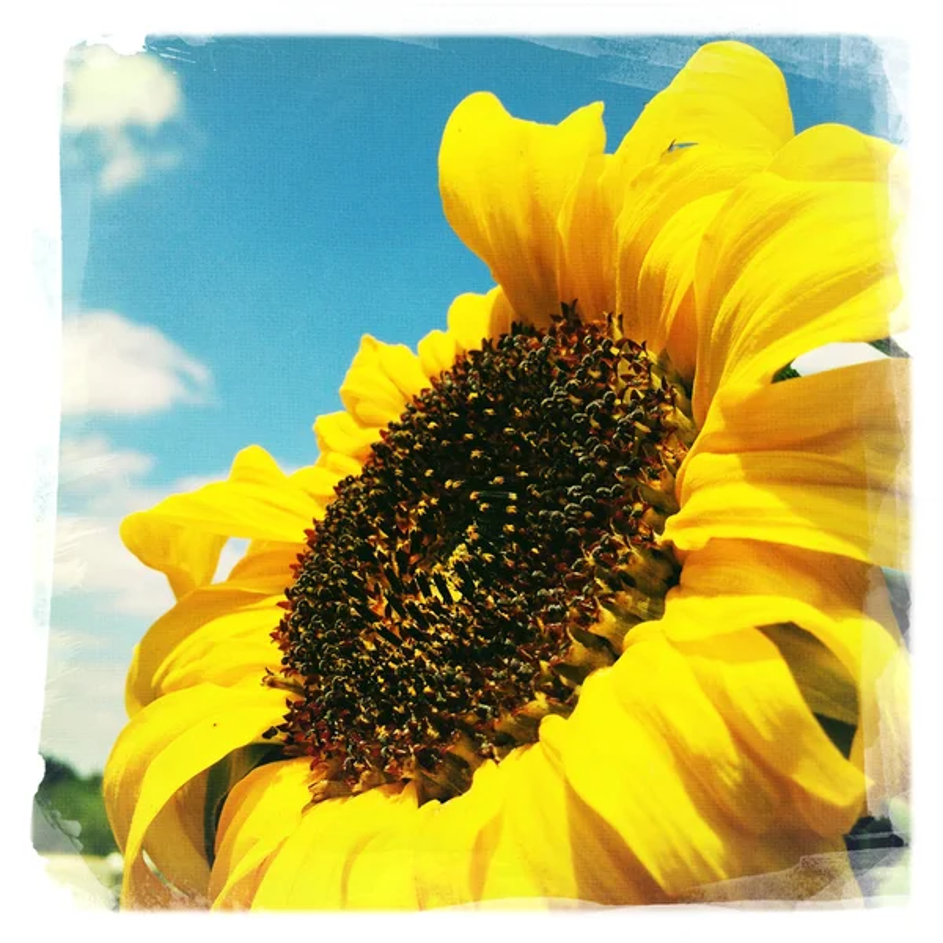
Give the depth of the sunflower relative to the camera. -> The sunflower is at a depth of 31.9 cm.
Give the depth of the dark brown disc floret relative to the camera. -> The dark brown disc floret is at a depth of 32.9 cm.
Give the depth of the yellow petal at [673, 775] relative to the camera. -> The yellow petal at [673, 775] is at a depth of 29.0 cm.
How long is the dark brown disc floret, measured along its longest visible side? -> The overall length of the dark brown disc floret works out to 11.9 cm.
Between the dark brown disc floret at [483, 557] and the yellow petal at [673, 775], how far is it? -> From the yellow petal at [673, 775] to the dark brown disc floret at [483, 557] it is 6.6 cm.
